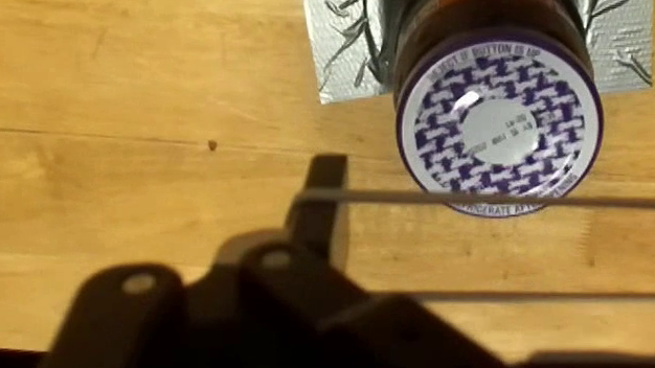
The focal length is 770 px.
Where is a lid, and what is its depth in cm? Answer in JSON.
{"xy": [497, 96], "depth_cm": 23.2}
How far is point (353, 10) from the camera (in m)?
0.367
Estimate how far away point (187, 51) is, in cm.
38.1
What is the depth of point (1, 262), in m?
0.434
